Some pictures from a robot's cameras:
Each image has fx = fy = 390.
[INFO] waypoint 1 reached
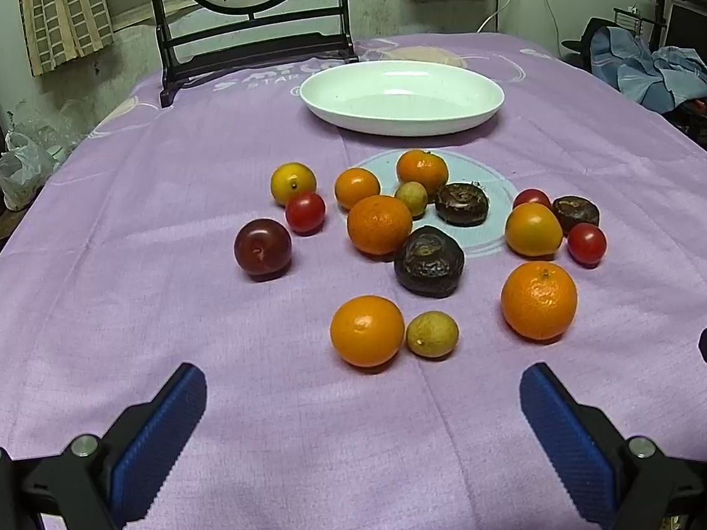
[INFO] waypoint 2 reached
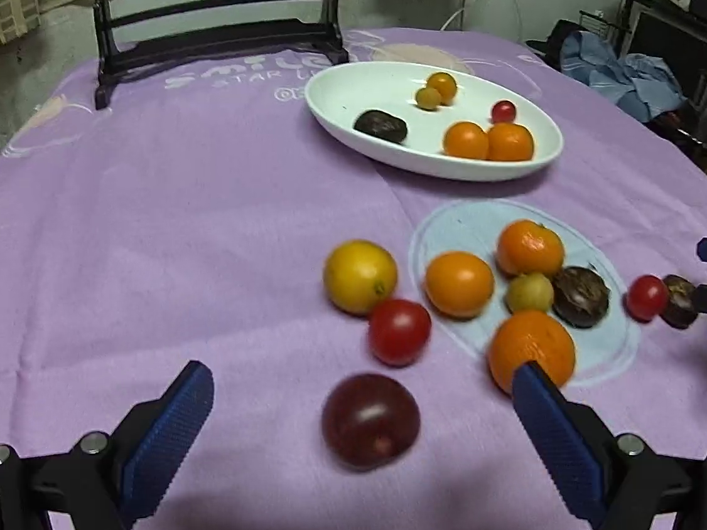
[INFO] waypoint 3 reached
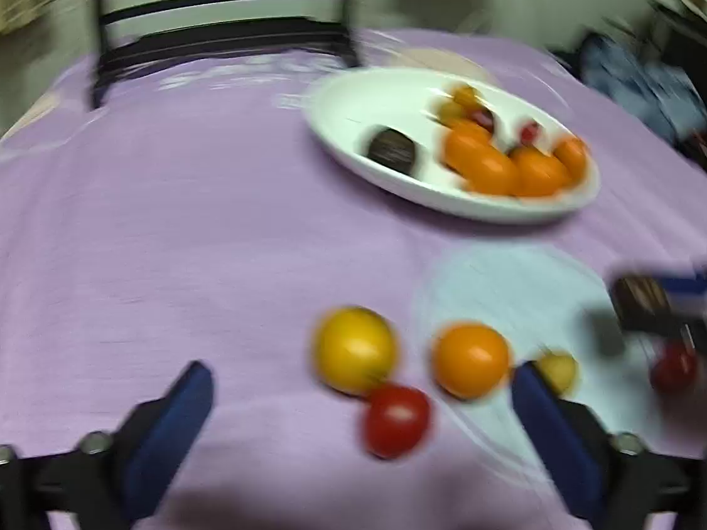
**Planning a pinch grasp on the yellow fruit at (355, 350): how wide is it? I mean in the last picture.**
3.6 cm

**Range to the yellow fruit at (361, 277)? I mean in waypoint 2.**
18.0 cm

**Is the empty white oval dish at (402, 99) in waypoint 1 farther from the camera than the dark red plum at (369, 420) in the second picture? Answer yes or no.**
yes

